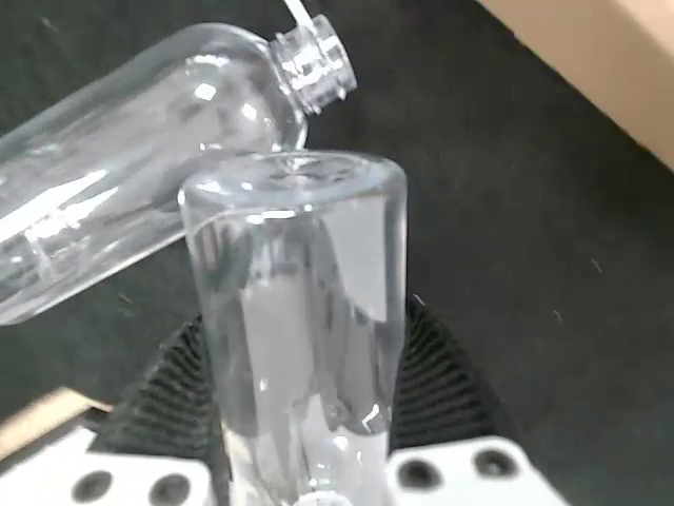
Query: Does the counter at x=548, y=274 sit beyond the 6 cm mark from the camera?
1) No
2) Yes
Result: 2) Yes
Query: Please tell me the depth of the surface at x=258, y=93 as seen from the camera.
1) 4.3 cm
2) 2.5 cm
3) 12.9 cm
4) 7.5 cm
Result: 3) 12.9 cm
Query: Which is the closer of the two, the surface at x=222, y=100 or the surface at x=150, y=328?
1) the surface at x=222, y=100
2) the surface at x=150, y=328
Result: 1) the surface at x=222, y=100
